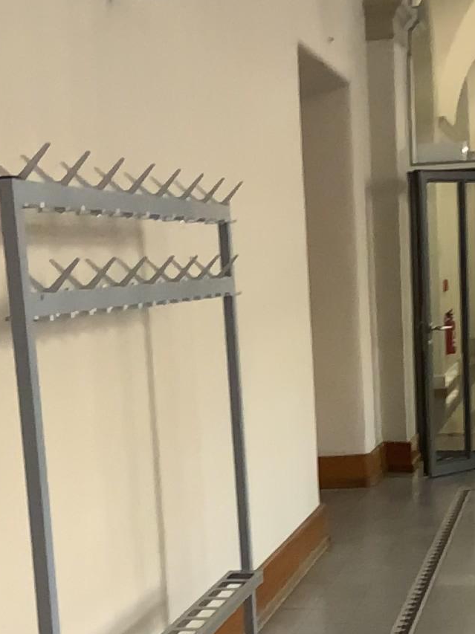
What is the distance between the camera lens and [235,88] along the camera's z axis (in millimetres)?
4971

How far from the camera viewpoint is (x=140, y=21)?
4136 mm

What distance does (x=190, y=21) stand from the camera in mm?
4615

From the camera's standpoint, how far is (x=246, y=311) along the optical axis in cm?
503

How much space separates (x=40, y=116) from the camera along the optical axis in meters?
3.27

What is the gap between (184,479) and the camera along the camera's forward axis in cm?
422

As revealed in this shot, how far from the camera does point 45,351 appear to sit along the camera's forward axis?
3.37m

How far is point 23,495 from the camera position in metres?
2.47

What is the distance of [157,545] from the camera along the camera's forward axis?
3.95 meters
